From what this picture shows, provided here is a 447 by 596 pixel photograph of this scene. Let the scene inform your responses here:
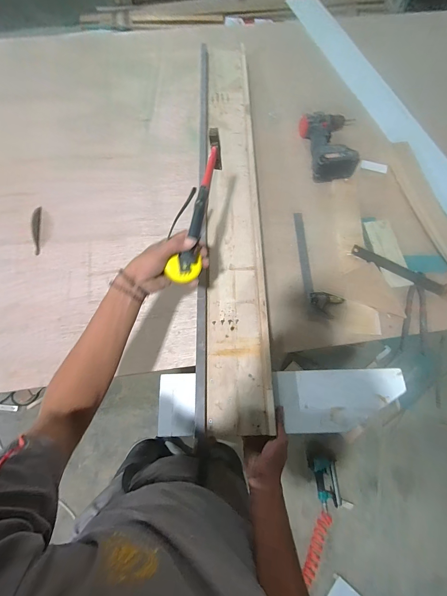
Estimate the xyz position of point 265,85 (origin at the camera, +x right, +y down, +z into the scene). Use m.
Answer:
(0.151, -0.757, 0.954)

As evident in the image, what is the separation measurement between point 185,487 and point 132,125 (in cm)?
105.0

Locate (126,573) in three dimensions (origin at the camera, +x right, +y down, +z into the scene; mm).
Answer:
(-75, 213, 207)

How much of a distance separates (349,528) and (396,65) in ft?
7.70

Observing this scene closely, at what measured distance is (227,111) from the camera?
86.2 cm

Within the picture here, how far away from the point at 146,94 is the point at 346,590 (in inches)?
88.05

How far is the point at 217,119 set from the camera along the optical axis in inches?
33.54

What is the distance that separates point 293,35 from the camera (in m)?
1.02

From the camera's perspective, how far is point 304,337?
0.70 m

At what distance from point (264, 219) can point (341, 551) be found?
158.1 centimetres

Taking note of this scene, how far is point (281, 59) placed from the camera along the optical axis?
0.98 m

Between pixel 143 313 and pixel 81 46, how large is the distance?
100.9cm

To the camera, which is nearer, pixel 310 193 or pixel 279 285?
pixel 279 285

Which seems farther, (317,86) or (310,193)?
(317,86)

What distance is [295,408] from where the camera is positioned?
21.53 inches

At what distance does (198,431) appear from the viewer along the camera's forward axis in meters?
0.50

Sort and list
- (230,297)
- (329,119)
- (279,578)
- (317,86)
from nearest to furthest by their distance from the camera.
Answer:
(279,578)
(230,297)
(329,119)
(317,86)

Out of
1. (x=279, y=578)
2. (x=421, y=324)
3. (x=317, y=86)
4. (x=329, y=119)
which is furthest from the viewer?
(x=317, y=86)

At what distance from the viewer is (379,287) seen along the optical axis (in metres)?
0.71

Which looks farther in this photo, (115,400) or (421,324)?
(115,400)

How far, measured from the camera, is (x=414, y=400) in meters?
1.52

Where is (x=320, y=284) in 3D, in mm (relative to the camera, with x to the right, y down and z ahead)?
(269, -37, 740)

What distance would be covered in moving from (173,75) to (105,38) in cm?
31.1
